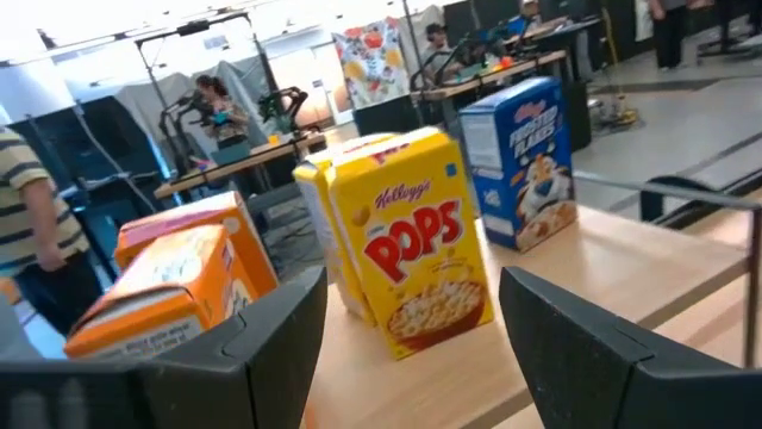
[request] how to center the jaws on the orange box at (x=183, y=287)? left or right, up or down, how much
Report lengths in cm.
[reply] 7.6 centimeters left and 1.0 centimeters down to line up with the orange box at (x=183, y=287).
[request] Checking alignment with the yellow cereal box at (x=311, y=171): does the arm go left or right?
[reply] Left, I think.
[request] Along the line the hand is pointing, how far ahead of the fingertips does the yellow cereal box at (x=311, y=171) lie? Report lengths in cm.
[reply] The yellow cereal box at (x=311, y=171) is 14.4 centimeters ahead.
